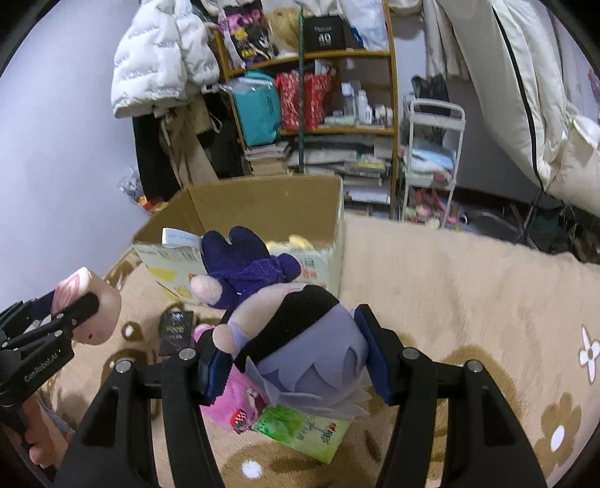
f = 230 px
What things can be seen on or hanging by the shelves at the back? Bags, bottles, stacked papers or books, and a white puffy jacket
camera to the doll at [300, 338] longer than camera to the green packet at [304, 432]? Nope.
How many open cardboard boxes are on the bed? There is one open cardboard box on the bed.
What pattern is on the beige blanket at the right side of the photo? It has flower shapes on it, including a brown one with a white centre.
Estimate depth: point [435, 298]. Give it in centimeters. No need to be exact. 25 cm.
